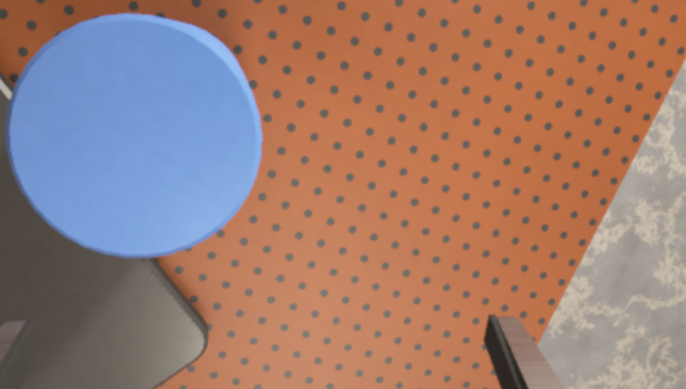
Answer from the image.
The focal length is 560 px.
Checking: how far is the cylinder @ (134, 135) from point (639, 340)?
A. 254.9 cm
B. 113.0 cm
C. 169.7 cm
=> B
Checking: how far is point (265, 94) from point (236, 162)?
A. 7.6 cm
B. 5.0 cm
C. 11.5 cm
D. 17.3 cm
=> A
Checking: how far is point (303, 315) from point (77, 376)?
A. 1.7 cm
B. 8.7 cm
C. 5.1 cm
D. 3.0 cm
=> B
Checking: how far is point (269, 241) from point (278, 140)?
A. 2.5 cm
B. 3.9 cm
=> B
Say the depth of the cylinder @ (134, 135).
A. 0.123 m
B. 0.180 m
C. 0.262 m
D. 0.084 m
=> A
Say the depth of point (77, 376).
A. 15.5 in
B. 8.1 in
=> B
